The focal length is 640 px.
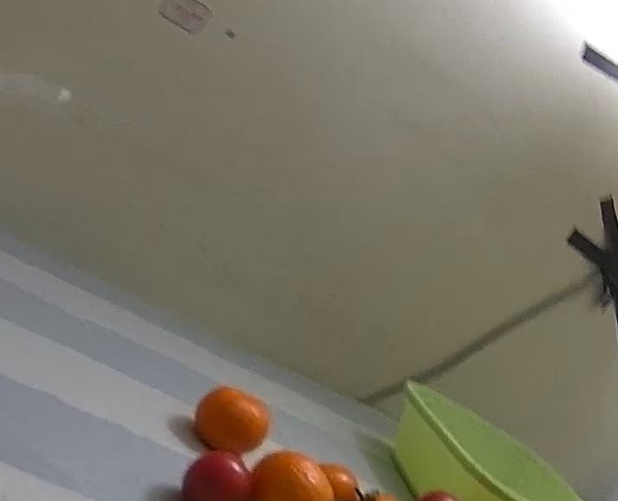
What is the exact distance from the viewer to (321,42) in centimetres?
51.5

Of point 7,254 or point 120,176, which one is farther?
point 120,176

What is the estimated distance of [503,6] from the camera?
54.6 centimetres

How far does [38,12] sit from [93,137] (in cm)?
11.3

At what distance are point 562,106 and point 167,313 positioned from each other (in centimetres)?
42.1

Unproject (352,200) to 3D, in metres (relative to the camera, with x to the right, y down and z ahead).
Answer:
(0.038, -0.044, 0.562)

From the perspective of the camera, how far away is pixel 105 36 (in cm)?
46.7

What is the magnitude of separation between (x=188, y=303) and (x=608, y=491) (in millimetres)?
633

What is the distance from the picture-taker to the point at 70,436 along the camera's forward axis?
0.261m

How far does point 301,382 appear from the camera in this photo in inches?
21.81

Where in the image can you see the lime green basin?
(493, 477)

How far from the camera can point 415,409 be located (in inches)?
18.54

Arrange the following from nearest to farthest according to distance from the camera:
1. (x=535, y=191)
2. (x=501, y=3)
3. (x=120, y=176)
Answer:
(x=120, y=176) < (x=501, y=3) < (x=535, y=191)

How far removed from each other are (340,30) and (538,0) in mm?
202

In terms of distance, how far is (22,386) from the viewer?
0.896 ft

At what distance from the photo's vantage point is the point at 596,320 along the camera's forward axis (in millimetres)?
676

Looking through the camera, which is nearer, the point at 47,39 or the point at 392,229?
the point at 47,39

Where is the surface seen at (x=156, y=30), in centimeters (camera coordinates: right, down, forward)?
(-11.3, -17.8, 47.7)
